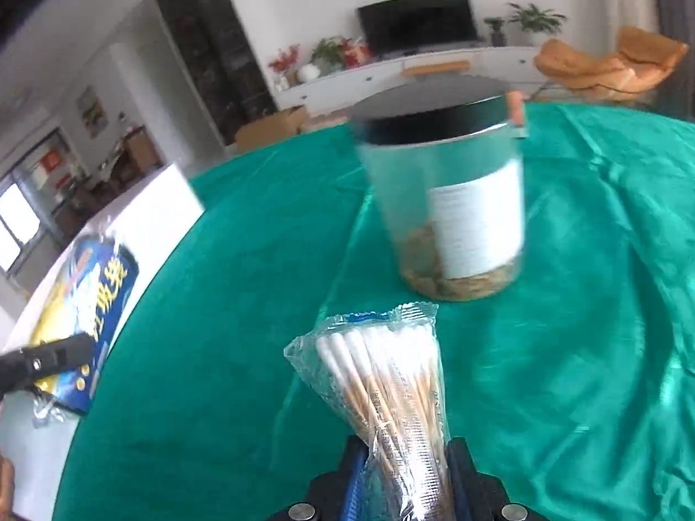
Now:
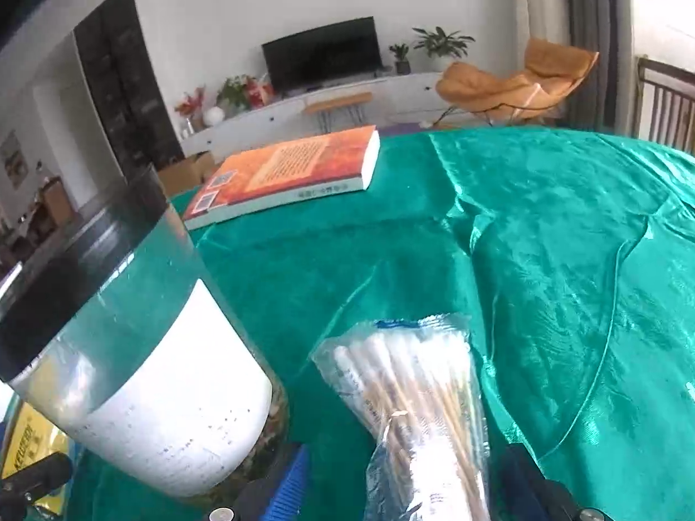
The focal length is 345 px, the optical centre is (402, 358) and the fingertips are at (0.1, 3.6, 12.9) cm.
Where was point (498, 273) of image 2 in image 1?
[635, 199]
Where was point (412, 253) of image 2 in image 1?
[576, 180]
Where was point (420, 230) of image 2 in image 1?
[577, 168]
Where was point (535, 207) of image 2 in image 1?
[647, 167]
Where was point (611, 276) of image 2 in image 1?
out of view
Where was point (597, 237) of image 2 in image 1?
[690, 192]
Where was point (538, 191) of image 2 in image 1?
[648, 158]
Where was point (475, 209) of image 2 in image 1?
[609, 161]
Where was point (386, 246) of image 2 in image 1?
[557, 174]
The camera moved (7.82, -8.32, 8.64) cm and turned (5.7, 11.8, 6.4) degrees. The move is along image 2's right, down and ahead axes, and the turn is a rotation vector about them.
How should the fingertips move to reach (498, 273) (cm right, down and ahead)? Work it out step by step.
Match in image 1: (635, 199)
Lens distortion: too large to triangulate
Estimated depth ≈ 18.8 cm
Right of the camera ≈ 5.5 cm
Down from the camera ≈ -4.9 cm
Offset = (right, down, depth) - fingertips = (5.5, -4.9, 18.8) - (0.1, 3.6, 12.9) = (5.4, -8.5, 5.9) cm
Would the fingertips close on that exact spot? no
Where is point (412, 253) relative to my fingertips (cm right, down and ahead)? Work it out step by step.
Match in image 1: (576, 180)
Lens distortion: too large to triangulate
Estimated depth ≈ 21.1 cm
Right of the camera ≈ 0.7 cm
Down from the camera ≈ -6.6 cm
Offset = (right, down, depth) - fingertips = (0.7, -6.6, 21.1) - (0.1, 3.6, 12.9) = (0.6, -10.2, 8.2) cm
Would the fingertips close on that exact spot? no
